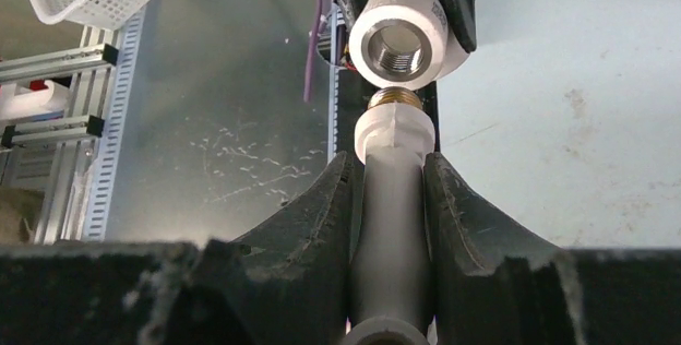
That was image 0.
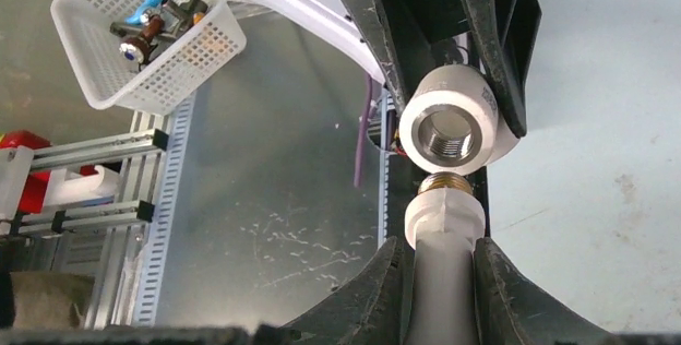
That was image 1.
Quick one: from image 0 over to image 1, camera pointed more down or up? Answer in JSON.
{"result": "up"}
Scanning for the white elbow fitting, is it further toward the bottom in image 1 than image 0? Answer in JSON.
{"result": "yes"}
